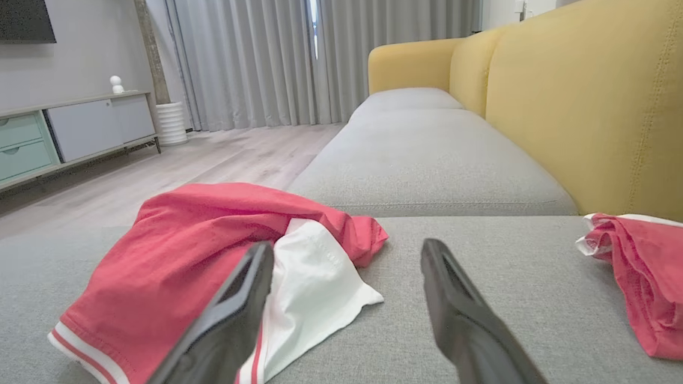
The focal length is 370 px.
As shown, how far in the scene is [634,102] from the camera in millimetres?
536

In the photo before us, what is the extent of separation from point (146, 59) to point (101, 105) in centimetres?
115.8

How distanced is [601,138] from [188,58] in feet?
13.127

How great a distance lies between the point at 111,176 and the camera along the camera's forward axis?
96.75 inches

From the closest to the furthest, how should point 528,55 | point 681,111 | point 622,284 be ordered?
point 622,284, point 681,111, point 528,55

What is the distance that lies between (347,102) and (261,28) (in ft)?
3.499

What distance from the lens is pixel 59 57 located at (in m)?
2.568

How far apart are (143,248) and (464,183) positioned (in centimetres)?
54.0

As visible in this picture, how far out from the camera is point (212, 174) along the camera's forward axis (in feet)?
7.355

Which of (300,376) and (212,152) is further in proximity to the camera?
(212,152)

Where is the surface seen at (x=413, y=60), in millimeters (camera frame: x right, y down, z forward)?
(509, -934, 2705)

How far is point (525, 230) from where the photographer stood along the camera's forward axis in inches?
16.65

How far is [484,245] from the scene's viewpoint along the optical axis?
0.383 meters

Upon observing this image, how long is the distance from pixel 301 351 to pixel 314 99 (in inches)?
145.36

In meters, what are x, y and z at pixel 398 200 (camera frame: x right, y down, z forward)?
(0.100, 0.017, 0.654)

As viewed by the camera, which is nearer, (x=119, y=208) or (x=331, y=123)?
(x=119, y=208)

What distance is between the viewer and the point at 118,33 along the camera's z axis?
310.6cm

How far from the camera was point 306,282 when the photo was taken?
278mm

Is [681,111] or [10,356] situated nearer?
[10,356]

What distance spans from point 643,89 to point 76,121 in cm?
269.9

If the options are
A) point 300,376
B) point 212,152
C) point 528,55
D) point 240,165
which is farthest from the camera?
point 212,152

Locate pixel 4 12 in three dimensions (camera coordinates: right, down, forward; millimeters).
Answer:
(-1931, -1033, 2107)

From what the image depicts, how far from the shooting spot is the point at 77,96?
2.692m
